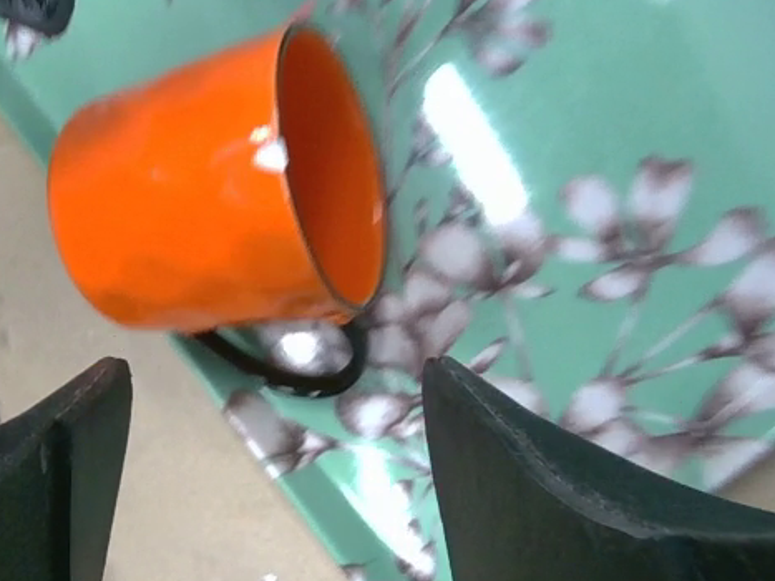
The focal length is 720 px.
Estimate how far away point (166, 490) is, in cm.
29.5
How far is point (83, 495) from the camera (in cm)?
11.6
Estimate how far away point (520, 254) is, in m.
0.245
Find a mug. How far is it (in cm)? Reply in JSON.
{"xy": [214, 183], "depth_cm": 19.3}
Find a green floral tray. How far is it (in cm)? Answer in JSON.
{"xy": [664, 63], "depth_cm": 23.3}
